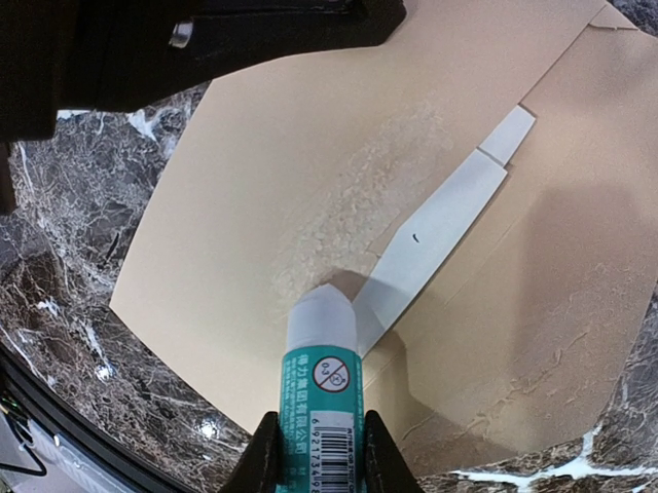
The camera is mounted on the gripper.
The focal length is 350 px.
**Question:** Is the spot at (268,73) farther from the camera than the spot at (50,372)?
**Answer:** no

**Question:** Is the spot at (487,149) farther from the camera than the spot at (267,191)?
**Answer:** no

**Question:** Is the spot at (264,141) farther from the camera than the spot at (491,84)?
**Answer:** yes

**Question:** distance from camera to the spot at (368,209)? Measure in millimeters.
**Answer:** 107

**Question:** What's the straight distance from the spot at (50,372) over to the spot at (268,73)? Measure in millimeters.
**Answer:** 248

